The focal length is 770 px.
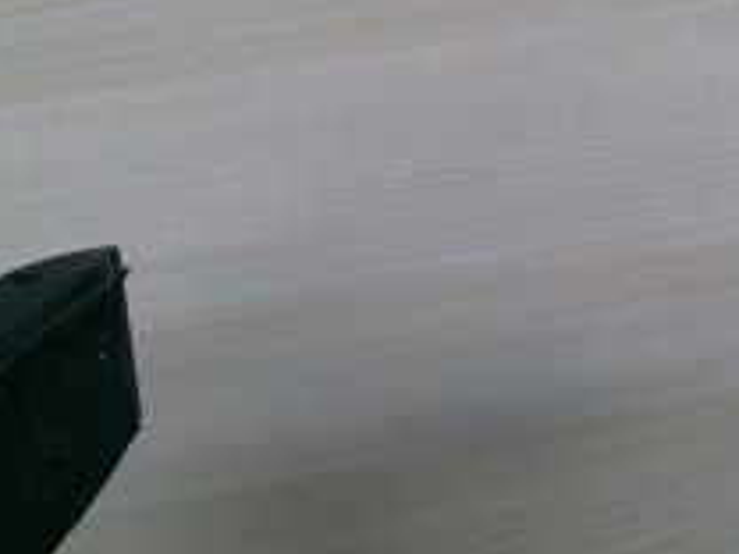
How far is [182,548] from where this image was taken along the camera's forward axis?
0.442 feet

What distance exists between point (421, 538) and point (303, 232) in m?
0.060

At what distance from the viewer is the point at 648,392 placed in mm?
137

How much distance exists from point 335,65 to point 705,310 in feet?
0.291

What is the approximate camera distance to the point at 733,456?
0.435ft

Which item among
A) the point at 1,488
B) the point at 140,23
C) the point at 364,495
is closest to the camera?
the point at 1,488

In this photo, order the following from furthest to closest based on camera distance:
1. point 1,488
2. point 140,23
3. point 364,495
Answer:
point 140,23 > point 364,495 > point 1,488

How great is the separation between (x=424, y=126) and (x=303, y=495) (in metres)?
0.074

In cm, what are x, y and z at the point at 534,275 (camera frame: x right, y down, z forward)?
(3.2, 0.0, 14.5)

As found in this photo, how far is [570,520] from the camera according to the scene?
131mm

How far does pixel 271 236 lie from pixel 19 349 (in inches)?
3.15

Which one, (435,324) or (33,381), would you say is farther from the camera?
(435,324)

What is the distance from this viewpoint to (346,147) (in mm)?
155

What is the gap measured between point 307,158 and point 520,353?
0.186 feet

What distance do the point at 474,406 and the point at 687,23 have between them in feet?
0.311

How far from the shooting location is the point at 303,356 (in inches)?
5.63

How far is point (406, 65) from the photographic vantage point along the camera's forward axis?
6.28 inches

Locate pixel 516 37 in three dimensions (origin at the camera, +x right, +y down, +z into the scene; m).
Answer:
(0.031, -0.051, 0.160)

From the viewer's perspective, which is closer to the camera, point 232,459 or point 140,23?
point 232,459

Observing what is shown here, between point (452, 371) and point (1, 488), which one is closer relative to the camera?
point (1, 488)

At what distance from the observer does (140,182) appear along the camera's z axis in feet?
0.509

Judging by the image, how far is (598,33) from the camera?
0.159 meters

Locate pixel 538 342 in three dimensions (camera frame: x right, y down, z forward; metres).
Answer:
(0.032, 0.012, 0.141)
